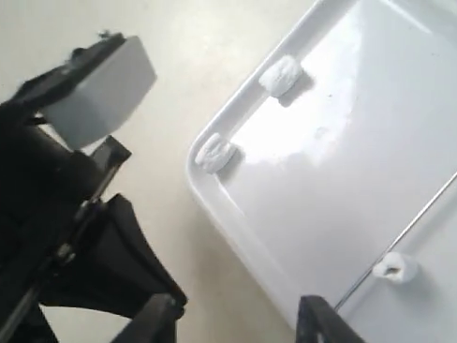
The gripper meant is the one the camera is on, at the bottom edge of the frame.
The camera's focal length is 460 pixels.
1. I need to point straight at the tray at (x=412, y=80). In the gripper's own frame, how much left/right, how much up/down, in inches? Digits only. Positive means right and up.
(4.1, 1.8)
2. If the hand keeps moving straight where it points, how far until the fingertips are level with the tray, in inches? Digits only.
7.1
